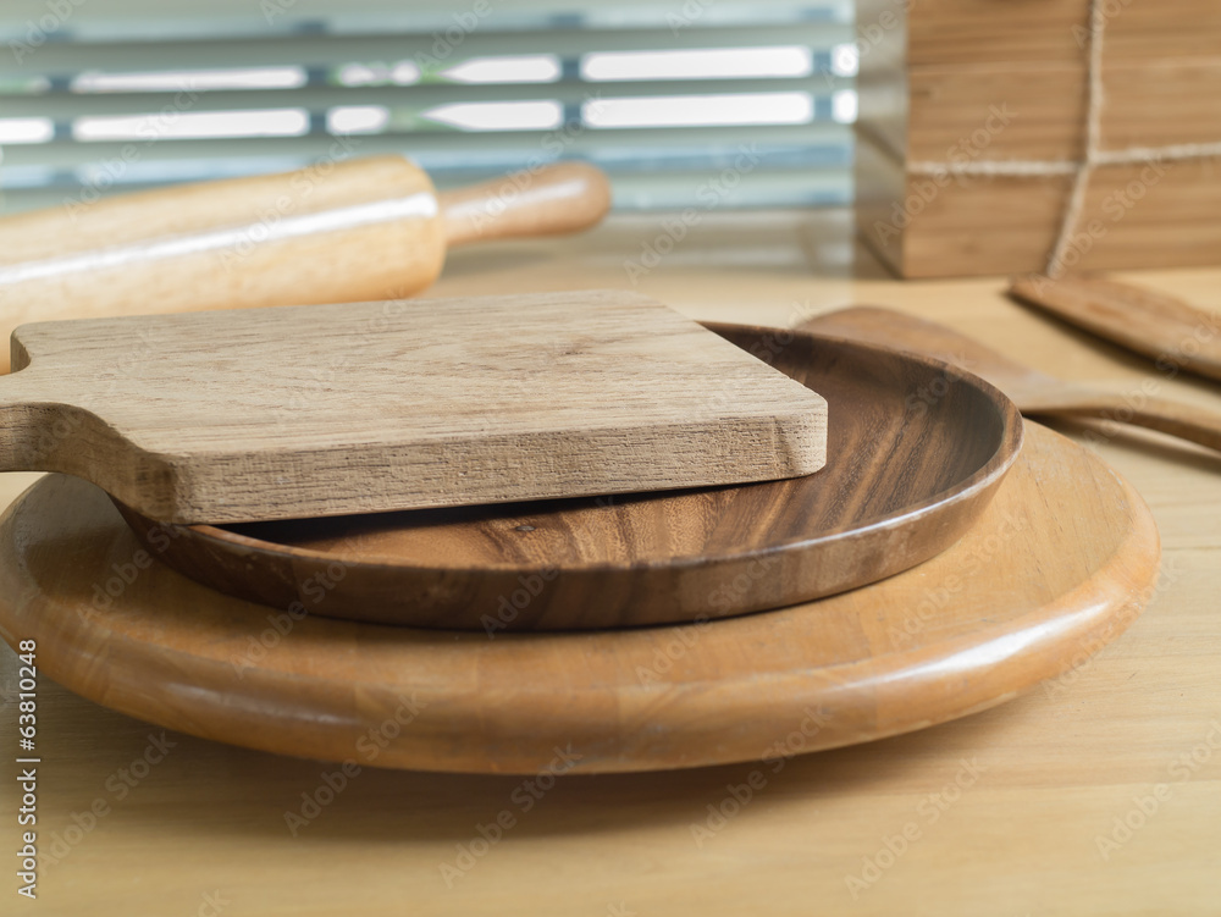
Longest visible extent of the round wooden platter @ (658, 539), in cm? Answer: 24.0 cm, roughly.
